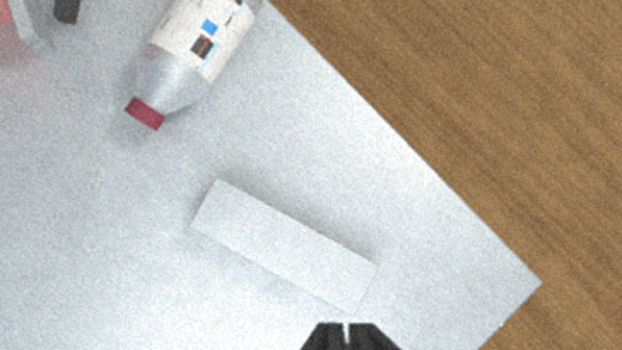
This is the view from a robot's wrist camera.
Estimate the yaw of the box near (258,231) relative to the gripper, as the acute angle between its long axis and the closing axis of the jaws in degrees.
28
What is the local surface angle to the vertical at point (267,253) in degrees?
90
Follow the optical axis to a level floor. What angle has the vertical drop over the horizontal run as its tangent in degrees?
84
